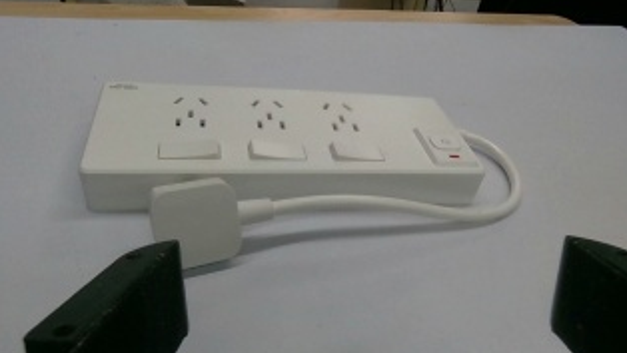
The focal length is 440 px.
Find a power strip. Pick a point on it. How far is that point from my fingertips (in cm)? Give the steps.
Where the fingertips would meet: at (360, 262), depth ≈ 11.4 cm
Power strip: at (286, 142), depth ≈ 23.7 cm
Ahead = object depth - fingertip depth = 23.7 - 11.4 = 12.3 cm
Right of the fingertips ≈ -3.0 cm
Down from the fingertips ≈ -5.7 cm
Distance = √(ahead² + right² + down²) = √(12.3² + (-3.0)² + (-5.7)²) = 13.9 cm
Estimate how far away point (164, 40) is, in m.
0.356
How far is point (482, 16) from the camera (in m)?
0.613
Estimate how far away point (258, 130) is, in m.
0.239
